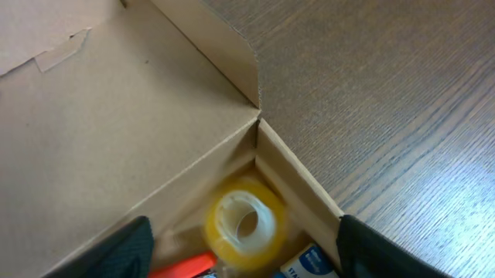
Moving straight along its axis, the tool tip reaches the level of the yellow tape roll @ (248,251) after 6.0cm.
For the fingers to point right at the yellow tape roll, the wrist-cam view says move down.
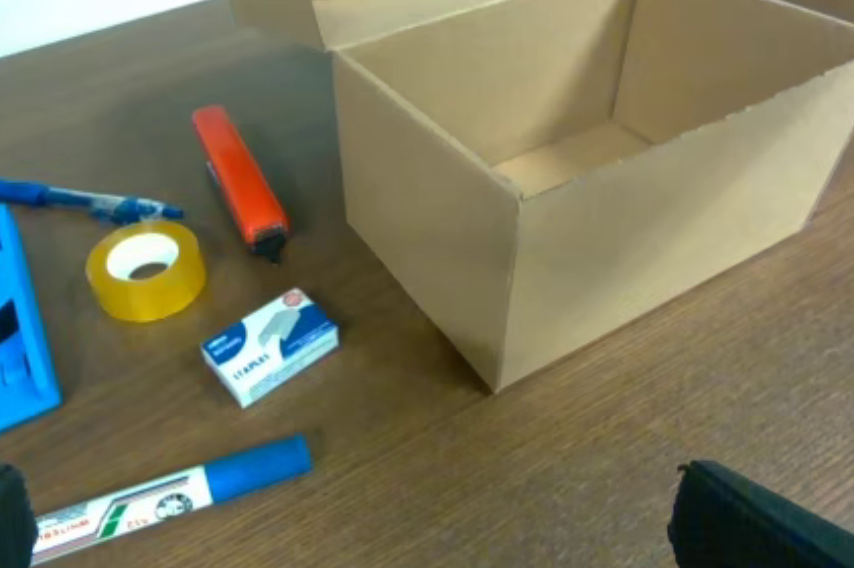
Moving straight along its axis, the tool tip reaches the level of the blue-capped marker @ (86,524) after 9.4cm.
For the fingers to point right at the blue-capped marker @ (86,524), the wrist-cam view says move down.
